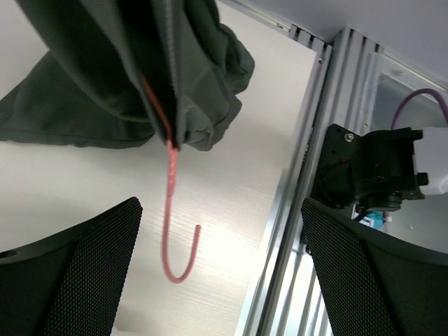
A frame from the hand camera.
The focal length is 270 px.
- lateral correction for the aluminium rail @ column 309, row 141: Right
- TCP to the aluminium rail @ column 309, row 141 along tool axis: 24.0 centimeters
